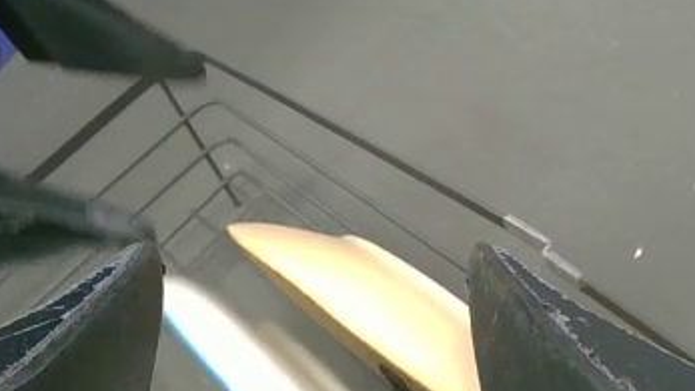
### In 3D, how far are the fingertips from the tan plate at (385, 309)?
roughly 6.9 cm

